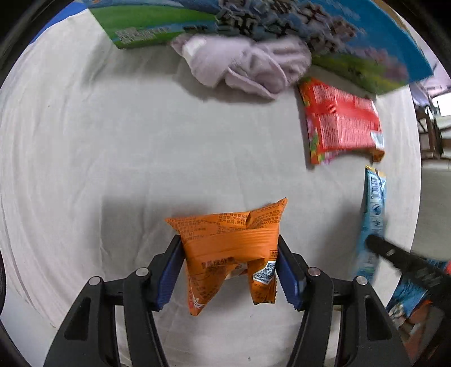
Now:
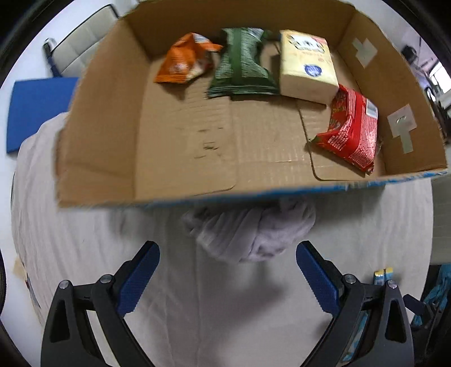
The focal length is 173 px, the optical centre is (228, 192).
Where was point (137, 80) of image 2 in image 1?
out of view
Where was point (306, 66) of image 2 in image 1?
out of view
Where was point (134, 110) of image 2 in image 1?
out of view
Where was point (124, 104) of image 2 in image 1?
out of view
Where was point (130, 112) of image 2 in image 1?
out of view
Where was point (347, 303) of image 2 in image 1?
on the gripper
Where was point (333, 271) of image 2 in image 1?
on the gripper
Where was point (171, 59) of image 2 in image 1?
out of view
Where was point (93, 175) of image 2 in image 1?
out of view
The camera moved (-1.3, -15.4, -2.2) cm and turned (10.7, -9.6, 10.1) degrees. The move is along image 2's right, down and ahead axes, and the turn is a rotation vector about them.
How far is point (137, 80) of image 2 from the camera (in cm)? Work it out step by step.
Match in image 1: out of view, so can't triangulate
Estimated depth ~ 17.3 cm
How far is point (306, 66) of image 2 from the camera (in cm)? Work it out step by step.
Match in image 1: out of view, so can't triangulate
Estimated depth ~ 12.4 cm
